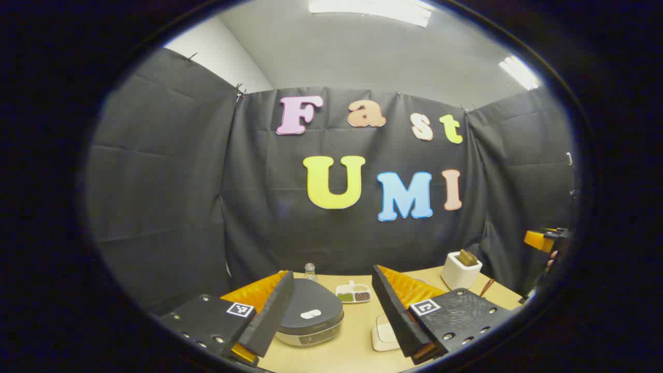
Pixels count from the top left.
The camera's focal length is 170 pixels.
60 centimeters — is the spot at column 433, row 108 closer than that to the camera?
no

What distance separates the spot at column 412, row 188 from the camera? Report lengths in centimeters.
Its depth is about 98.8 centimeters.

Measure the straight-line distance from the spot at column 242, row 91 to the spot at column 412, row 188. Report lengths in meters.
1.668 meters

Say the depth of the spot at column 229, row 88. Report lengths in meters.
Approximately 0.885 meters.

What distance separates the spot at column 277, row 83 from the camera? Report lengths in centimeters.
The spot at column 277, row 83 sits about 233.8 centimeters away.

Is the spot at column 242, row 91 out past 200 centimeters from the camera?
no

